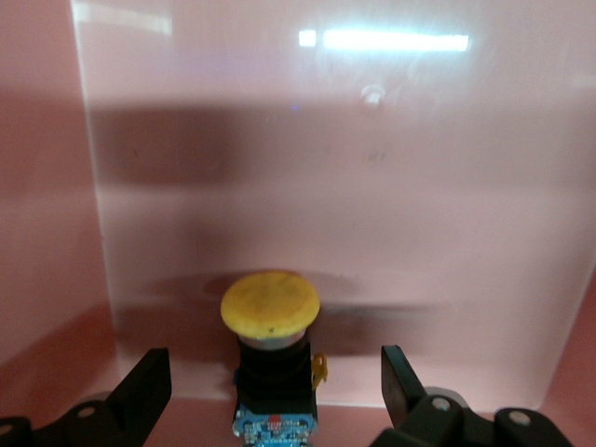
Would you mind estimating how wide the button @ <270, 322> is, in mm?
Just about 39 mm.
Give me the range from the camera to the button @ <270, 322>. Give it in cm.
It's about 13.2 cm away.
